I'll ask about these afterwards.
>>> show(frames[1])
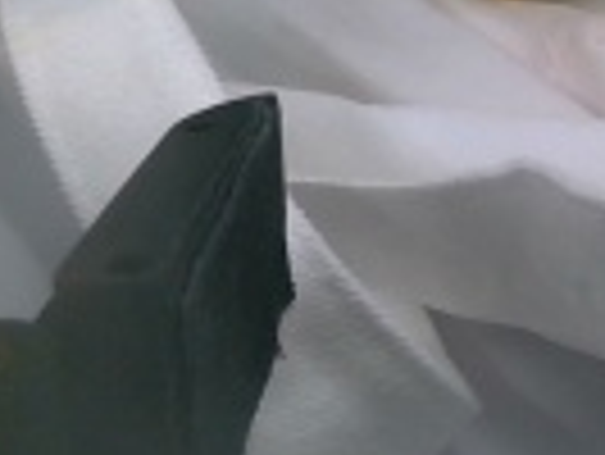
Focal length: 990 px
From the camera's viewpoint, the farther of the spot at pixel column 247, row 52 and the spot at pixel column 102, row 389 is the spot at pixel column 247, row 52.
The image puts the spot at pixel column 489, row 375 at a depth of 0.180 m.
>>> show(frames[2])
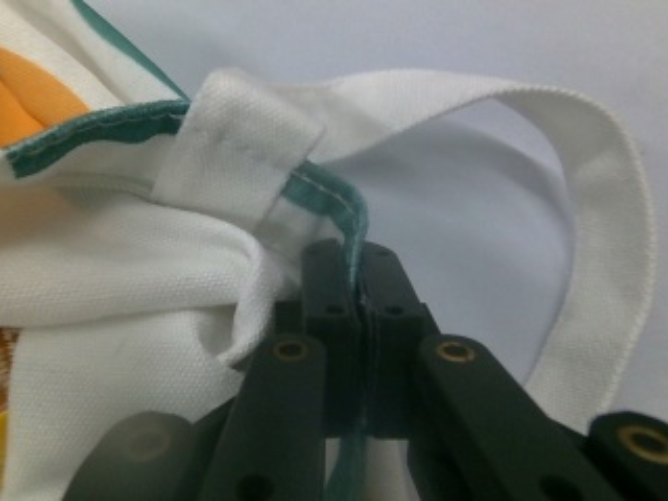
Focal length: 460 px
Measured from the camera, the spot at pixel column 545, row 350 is 0.110 m away.
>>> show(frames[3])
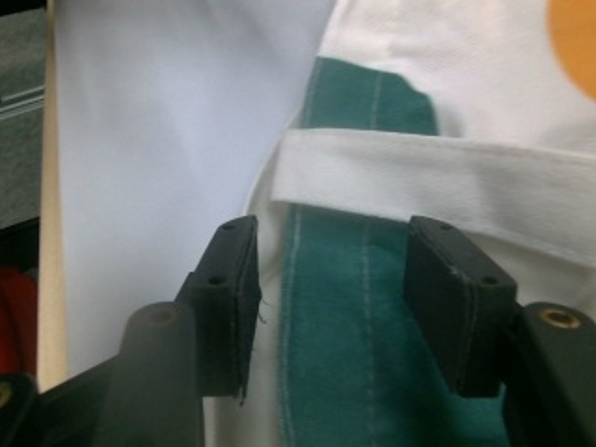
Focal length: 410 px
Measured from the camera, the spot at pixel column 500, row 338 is 0.069 m away.
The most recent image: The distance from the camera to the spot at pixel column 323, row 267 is 0.098 m.
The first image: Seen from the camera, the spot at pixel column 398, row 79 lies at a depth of 0.195 m.
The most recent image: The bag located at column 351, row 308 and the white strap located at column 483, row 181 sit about 0.040 m from each other.
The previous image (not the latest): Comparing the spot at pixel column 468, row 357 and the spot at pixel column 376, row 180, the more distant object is the spot at pixel column 376, row 180.
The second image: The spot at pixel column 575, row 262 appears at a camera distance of 0.124 m.
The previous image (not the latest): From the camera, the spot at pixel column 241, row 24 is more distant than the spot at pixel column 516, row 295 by 0.046 m.
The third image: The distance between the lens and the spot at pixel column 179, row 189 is 0.166 m.
